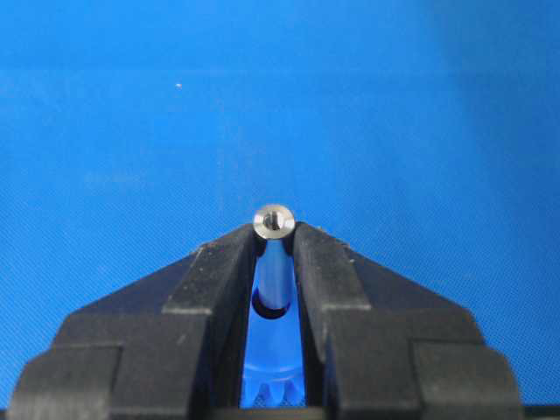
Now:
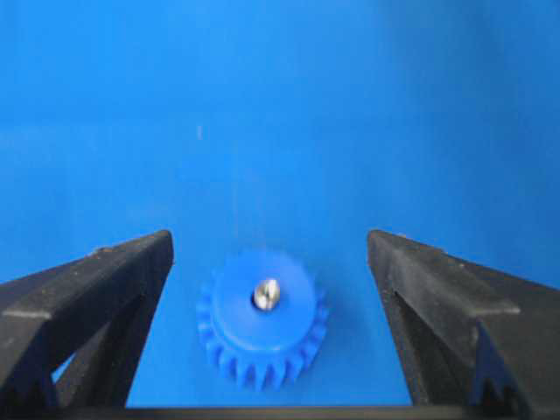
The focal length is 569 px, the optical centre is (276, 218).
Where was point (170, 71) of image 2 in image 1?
out of view
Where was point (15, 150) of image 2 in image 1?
out of view
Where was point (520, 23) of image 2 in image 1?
out of view
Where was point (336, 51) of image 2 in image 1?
out of view
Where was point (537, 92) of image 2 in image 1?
out of view
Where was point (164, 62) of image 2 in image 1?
out of view
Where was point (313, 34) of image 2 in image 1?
out of view
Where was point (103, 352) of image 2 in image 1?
on the gripper
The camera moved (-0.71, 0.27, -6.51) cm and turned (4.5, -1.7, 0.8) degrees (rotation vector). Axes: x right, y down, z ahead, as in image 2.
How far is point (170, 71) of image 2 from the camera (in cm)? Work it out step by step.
In image 1: out of view, so can't triangulate
Depth by eye ≈ 33.8 cm
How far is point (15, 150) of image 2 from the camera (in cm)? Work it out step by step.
In image 1: out of view, so can't triangulate
Depth by eye ≈ 31.6 cm
